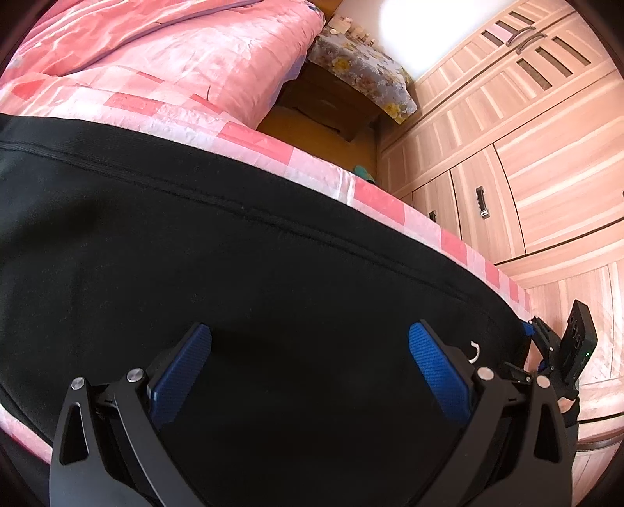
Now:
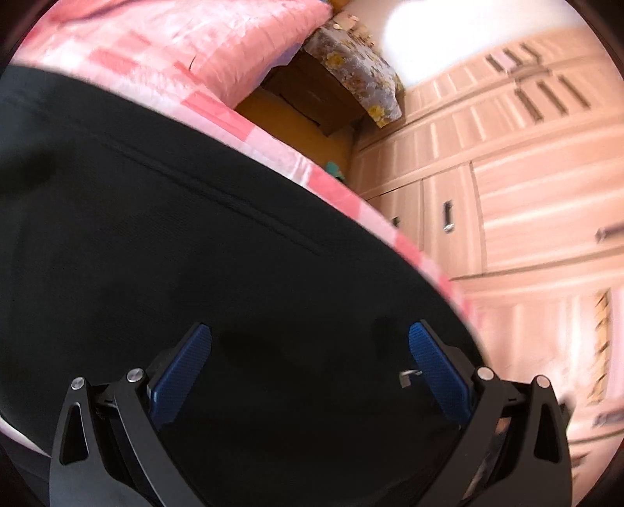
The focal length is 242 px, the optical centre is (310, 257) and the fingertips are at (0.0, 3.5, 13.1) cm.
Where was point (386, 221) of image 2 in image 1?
[427, 220]
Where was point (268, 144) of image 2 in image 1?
[310, 164]
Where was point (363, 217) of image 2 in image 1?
[408, 221]
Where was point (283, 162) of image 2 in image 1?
[327, 180]
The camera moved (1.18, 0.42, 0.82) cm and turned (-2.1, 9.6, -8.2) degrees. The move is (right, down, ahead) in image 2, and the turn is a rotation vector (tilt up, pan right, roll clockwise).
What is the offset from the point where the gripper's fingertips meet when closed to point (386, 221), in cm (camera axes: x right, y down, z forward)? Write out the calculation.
Match in image 1: (427, 220)
Lens distortion: small
With the camera's turn undone = (427, 220) rotated by (2.1, -9.6, 8.2) degrees = (385, 227)
Disparity in y = 227 − 221 = 6 px, too small to triangulate
Estimated depth ≈ 21.8 cm
Right of the camera ≈ 7.2 cm
Down from the camera ≈ -3.4 cm
From the fingertips = (right, down, depth) − fingertips = (7.2, -3.4, 21.8) − (0.0, 3.5, 13.1) = (7.2, -6.9, 8.7) cm
Between the fingers? no
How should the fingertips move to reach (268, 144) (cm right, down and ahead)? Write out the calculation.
Match in image 1: (310, 164)
Lens distortion: too large to triangulate
Estimated depth ≈ 15.3 cm
Right of the camera ≈ -2.9 cm
Down from the camera ≈ -7.9 cm
From the fingertips = (right, down, depth) − fingertips = (-2.9, -7.9, 15.3) − (0.0, 3.5, 13.1) = (-2.9, -11.4, 2.2) cm
Between the fingers? no
